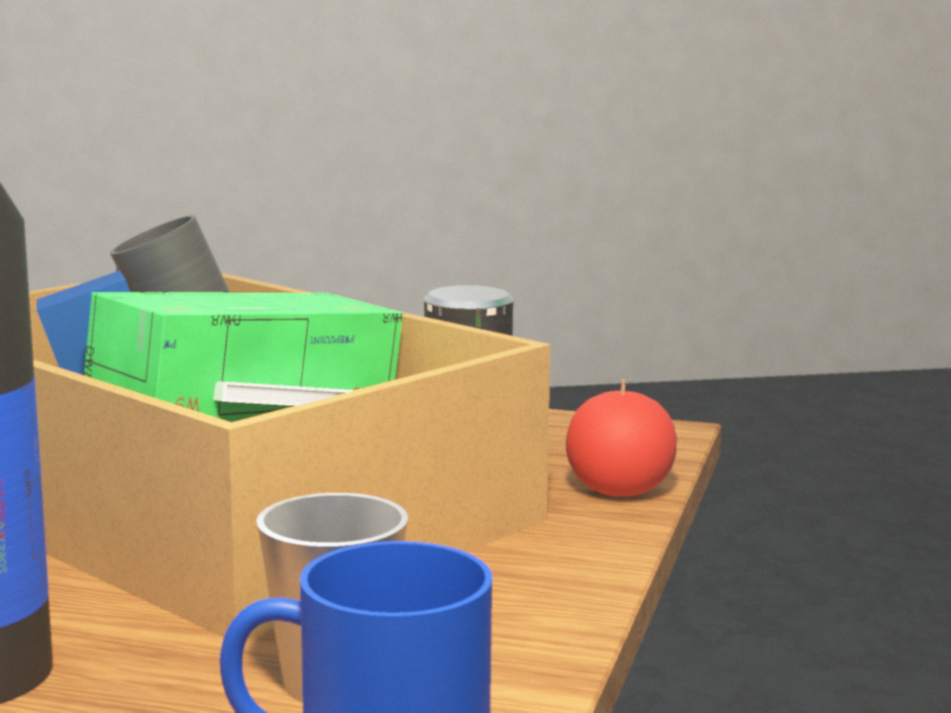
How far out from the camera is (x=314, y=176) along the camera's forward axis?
136.01 inches

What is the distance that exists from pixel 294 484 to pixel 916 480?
2433 millimetres

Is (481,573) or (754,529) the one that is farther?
(754,529)

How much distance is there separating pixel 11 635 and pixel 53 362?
421 millimetres

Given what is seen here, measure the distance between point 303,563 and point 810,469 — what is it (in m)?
2.509

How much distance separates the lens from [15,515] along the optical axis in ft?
2.372

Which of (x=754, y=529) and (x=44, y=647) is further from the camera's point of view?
(x=754, y=529)

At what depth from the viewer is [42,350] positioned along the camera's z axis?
1.112 m

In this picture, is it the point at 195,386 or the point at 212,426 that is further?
the point at 195,386

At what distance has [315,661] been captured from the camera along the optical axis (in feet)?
2.066

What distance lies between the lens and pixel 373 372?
3.312ft

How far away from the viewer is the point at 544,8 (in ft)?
11.384

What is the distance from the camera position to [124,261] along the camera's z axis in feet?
3.442

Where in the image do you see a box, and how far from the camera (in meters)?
[238,345], 0.918 meters

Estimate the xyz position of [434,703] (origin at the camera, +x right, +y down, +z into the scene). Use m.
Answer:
(-0.017, 0.144, 0.621)

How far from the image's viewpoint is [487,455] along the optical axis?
93.3 cm

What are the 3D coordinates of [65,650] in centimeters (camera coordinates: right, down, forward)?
(-21.7, 15.6, 79.4)

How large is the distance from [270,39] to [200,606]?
2695 millimetres
